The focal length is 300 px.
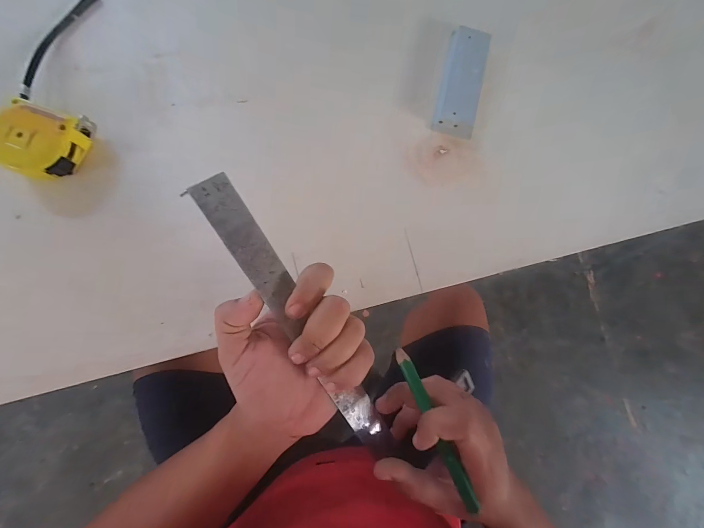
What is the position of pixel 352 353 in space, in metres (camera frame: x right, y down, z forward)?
(0.000, 0.065, 0.214)

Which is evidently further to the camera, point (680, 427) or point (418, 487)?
point (680, 427)

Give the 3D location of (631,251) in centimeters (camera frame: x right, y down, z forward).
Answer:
(92.0, -4.1, 97.2)

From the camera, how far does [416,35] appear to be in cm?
33.4

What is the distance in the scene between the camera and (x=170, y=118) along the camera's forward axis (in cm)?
30.6

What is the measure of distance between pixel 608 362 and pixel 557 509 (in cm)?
45.1

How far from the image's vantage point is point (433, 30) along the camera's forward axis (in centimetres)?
34.1

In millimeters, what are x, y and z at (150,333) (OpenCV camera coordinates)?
(-191, 66, 279)

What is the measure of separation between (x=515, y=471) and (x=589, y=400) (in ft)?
0.998

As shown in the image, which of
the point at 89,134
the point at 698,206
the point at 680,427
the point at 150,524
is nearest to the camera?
the point at 150,524

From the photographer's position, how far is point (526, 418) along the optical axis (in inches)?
34.07

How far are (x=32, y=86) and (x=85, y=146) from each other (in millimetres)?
80

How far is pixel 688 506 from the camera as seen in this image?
871mm

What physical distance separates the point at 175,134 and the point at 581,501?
4.200ft

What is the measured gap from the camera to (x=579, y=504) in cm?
83.7

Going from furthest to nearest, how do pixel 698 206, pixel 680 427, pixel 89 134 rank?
pixel 680 427 → pixel 698 206 → pixel 89 134

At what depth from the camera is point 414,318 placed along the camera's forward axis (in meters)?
0.558

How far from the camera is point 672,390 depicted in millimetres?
922

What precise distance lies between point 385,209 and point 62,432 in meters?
1.054

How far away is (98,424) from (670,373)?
5.522 ft

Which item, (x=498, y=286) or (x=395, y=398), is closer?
(x=395, y=398)

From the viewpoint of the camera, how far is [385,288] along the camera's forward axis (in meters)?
0.302
